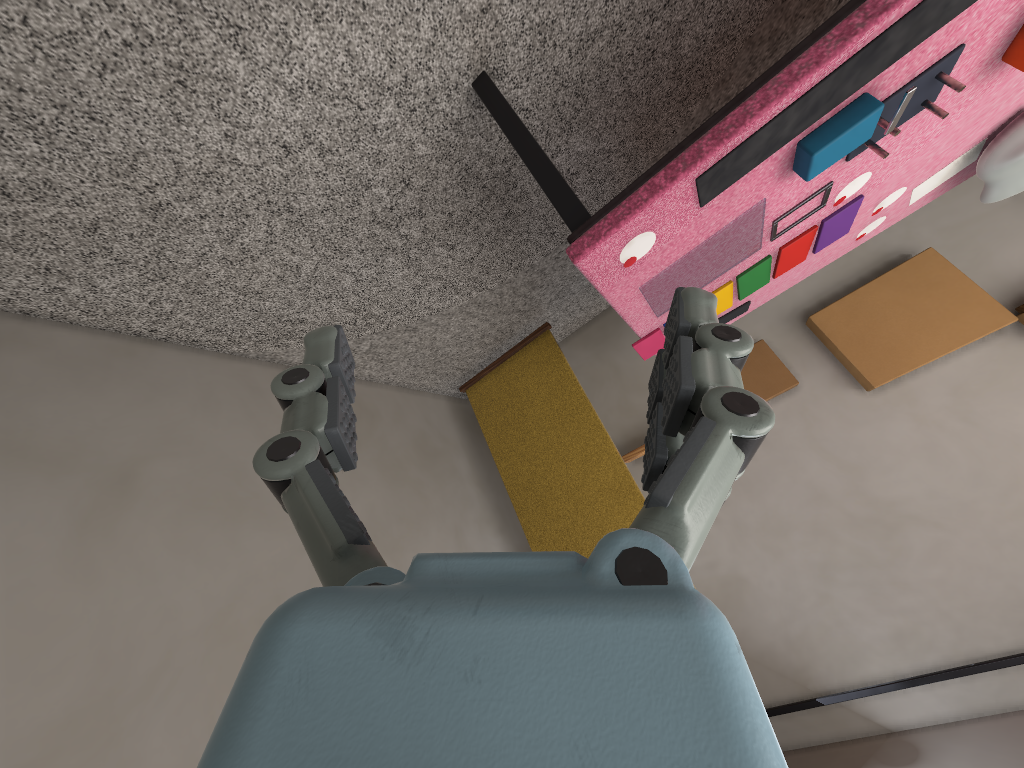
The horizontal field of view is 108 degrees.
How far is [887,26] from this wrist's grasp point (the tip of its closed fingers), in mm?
952

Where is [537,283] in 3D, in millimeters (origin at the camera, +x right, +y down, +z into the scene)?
(142, -559, 2093)

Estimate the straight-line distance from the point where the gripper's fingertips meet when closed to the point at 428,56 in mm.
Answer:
1258

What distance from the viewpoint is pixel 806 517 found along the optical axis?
1.939 meters

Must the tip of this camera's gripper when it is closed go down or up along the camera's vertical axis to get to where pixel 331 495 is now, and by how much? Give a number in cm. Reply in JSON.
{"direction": "down", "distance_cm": 4.1}

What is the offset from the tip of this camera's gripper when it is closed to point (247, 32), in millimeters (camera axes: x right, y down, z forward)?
(-594, -777, 705)

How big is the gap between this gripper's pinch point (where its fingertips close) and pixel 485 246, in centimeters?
167.1

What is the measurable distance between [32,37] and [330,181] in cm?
58.5

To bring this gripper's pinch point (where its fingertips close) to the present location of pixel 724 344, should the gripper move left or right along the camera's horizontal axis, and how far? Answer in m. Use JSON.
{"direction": "right", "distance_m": 0.060}

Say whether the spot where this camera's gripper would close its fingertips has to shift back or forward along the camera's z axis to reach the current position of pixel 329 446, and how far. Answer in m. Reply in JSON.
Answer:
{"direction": "back", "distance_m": 0.041}

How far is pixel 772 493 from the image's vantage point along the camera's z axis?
79.77 inches

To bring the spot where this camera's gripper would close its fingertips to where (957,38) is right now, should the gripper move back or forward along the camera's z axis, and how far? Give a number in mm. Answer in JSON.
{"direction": "forward", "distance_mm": 554}

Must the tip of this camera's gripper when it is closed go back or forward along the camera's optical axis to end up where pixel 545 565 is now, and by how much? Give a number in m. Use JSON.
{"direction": "back", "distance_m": 0.085}

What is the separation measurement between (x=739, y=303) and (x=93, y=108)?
1.946 m

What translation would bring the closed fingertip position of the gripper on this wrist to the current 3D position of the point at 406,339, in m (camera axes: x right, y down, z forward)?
(-0.570, -0.225, 1.898)

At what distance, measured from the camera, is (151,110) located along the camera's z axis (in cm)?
89.4

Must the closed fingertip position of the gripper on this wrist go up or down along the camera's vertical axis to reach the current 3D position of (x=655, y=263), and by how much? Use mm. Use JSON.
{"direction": "up", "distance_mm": 286}

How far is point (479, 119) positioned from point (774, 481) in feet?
7.247

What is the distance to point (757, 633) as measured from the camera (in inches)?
77.52

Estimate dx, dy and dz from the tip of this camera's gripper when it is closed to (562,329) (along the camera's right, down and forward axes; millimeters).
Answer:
(362, -371, 2531)
